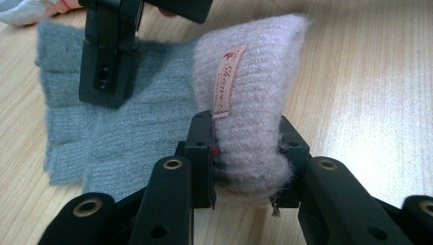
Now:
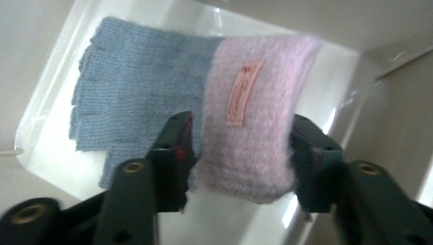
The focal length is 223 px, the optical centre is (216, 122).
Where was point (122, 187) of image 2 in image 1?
on the gripper
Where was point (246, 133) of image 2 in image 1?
moved
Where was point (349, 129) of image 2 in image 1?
out of view
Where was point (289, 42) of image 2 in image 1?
moved
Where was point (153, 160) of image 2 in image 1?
on the gripper
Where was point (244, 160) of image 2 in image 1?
moved
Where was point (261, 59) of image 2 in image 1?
moved
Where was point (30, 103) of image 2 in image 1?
out of view
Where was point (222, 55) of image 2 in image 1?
moved
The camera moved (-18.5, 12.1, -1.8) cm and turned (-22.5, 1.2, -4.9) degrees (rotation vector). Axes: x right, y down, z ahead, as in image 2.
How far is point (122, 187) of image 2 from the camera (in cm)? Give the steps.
In image 1: it moves with the camera, so can't triangulate
Depth by eye ≈ 6.0 cm
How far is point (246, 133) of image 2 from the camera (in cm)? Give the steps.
In image 1: it moved, so can't triangulate
Depth by eye ≈ 8.6 cm
